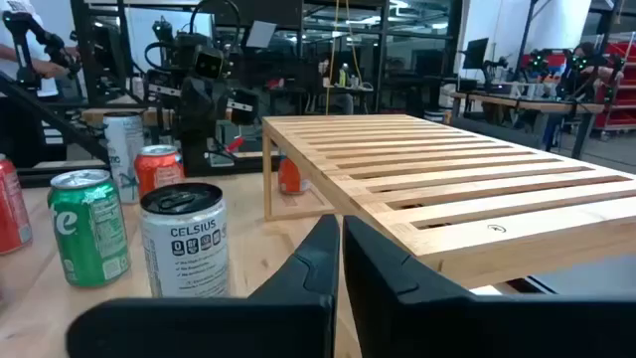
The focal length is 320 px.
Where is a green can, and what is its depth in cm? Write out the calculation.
Pixel: (84, 205)
Endpoints: (77, 171), (102, 285)
Span in the image = √((102 − 77)² + (285 − 171)²) = 117 px
True span ≈ 13.0 cm
Distance from the camera = focal length × true span ÷ span in the image = 320 × 13.0 ÷ 117 = 35.6 cm
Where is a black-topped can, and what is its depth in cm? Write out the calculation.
Pixel: (184, 214)
Endpoints: (143, 242), (226, 238)
Span in the image = √((226 − 143)² + (242 − 238)²) = 83 px
True span ≈ 5.3 cm
Distance from the camera = focal length × true span ÷ span in the image = 320 × 5.3 ÷ 83 = 20.4 cm
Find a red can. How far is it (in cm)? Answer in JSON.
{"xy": [157, 160], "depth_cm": 45.2}
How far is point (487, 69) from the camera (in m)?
3.603
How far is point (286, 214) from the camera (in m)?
0.535
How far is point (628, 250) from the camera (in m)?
0.197
